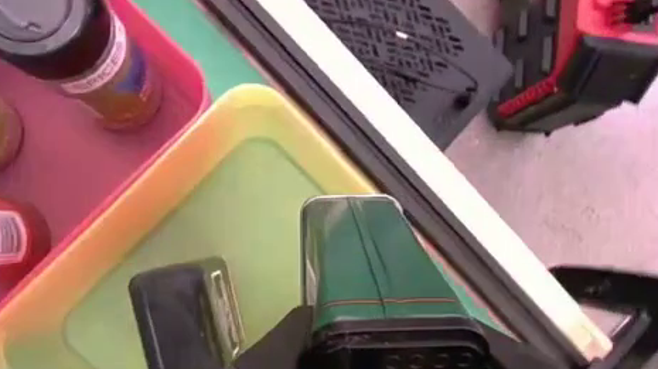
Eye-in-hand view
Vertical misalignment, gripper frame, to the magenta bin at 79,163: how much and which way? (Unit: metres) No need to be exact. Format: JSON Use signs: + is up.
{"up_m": 0.01}
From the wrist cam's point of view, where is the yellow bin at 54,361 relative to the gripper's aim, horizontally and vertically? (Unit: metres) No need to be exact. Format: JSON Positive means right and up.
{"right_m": -0.16, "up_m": -0.09}
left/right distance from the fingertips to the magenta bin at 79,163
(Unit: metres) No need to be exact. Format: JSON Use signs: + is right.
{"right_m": -0.16}
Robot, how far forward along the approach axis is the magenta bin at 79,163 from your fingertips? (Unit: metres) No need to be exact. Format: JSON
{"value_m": 0.17}
